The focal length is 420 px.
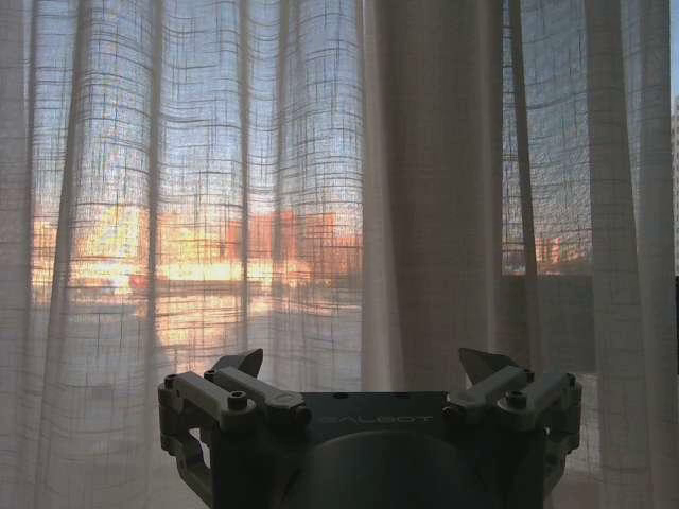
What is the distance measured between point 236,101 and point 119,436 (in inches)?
45.24

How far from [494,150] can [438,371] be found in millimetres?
717

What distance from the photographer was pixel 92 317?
3.902 ft

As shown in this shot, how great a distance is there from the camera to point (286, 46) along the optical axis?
148.5 centimetres

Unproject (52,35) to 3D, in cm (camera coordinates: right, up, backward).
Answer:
(-99.1, 77.0, -142.2)

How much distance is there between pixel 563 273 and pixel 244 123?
3.829ft

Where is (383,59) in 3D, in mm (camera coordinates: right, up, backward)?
(146, 682, -1420)

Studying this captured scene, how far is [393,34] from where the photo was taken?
55.64 inches

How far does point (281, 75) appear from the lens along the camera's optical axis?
1505mm

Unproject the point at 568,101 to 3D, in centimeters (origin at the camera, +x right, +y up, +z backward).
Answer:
(68.9, 47.9, -125.2)

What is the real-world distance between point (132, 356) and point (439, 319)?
0.946 m

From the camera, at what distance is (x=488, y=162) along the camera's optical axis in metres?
1.278

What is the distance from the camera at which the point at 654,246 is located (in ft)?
3.985

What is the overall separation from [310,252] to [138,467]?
835 mm

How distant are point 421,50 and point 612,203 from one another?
2.486ft

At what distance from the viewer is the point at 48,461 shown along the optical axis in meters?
1.191

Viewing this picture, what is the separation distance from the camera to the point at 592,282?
120.5 cm

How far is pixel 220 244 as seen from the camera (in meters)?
1.437
